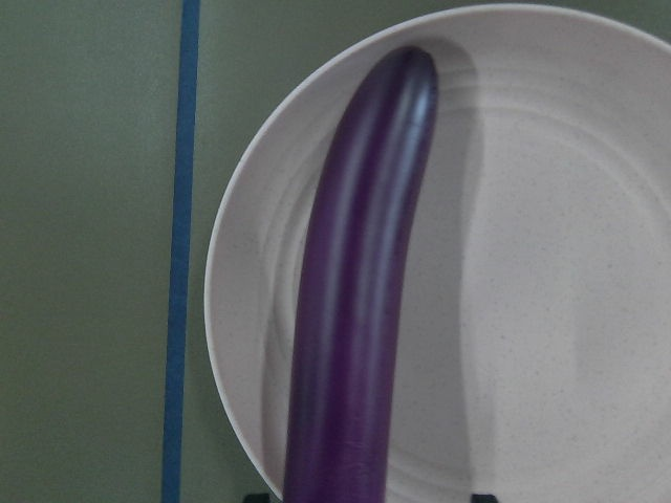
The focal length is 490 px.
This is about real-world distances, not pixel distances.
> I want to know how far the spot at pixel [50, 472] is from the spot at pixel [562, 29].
31.8 centimetres
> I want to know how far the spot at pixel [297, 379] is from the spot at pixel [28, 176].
19.5 centimetres
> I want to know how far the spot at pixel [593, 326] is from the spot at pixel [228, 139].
18.7 centimetres
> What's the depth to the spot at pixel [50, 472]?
25.2 centimetres
